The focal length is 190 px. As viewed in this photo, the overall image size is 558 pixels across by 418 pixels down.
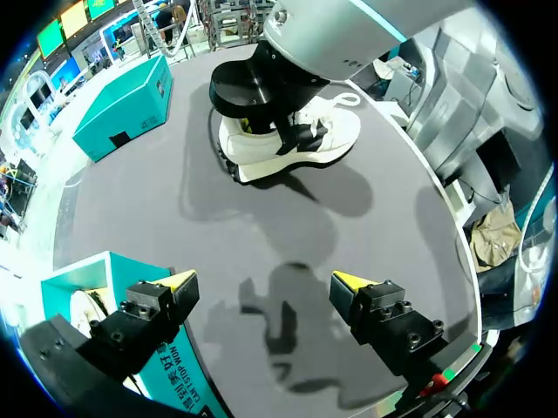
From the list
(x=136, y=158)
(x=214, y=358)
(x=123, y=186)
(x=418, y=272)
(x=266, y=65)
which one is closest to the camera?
(x=266, y=65)

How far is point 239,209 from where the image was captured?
0.31 meters

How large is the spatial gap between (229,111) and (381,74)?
229.7 centimetres

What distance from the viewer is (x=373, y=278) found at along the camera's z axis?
256 millimetres

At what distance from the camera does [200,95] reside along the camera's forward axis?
0.47 meters

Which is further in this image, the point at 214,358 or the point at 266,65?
the point at 214,358

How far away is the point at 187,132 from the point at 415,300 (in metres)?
0.61

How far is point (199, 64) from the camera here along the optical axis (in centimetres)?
59.9

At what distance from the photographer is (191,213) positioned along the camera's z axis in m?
0.30

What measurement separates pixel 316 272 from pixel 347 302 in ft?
0.61

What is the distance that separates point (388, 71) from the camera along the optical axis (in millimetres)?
1386

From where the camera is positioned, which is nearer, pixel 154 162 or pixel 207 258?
pixel 207 258

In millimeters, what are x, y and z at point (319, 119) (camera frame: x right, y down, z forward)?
(80, -154, 287)

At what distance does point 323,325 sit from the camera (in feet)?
0.76

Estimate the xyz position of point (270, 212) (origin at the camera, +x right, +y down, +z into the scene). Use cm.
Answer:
(-0.4, 0.6, 30.6)

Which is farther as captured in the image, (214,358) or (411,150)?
(411,150)

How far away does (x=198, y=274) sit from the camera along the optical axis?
263 mm

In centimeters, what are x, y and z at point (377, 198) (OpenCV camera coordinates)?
(20.1, -1.8, 31.5)

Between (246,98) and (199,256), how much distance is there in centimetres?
23.8

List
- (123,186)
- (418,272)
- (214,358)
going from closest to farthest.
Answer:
(214,358), (418,272), (123,186)

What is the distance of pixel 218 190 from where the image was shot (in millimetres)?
324

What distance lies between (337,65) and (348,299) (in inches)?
6.45

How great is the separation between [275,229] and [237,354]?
21.4 cm
